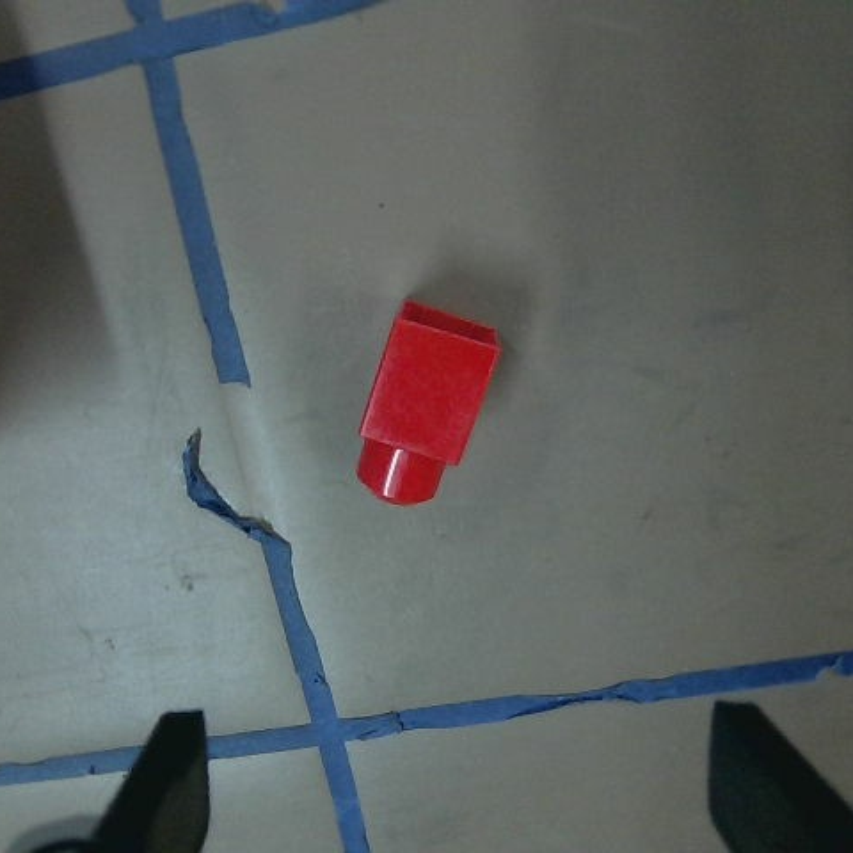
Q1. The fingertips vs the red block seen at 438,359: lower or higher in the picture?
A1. lower

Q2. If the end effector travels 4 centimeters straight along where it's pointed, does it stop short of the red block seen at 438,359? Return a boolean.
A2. true

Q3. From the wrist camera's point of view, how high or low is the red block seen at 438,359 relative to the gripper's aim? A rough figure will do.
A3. 7 centimeters up

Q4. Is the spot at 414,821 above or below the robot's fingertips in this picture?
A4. below

